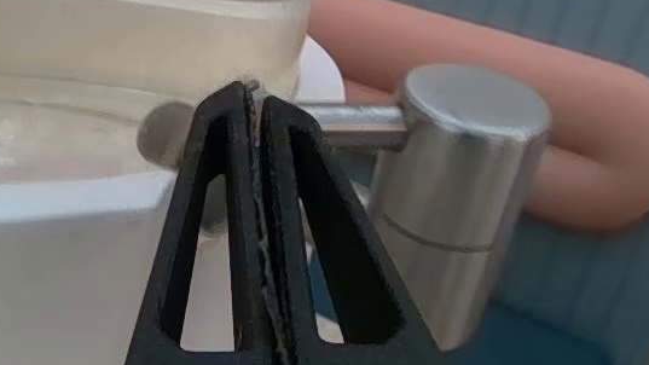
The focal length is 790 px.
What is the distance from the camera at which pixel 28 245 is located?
0.432 ft

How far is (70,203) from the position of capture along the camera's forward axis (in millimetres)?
132

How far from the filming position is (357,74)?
1.13 m

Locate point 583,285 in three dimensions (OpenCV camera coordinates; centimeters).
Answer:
(33.4, 13.5, 113.7)

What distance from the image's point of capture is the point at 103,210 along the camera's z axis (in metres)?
0.13

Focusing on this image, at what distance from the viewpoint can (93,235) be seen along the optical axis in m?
0.13

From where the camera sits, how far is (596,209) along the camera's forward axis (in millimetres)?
1065

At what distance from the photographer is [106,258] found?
0.14 meters

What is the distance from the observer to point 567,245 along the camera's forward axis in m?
1.12

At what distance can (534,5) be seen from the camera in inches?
39.85

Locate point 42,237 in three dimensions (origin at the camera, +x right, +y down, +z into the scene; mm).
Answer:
(-49, 10, 132)

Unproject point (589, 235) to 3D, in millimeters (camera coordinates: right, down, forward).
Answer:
(333, 66, 1105)
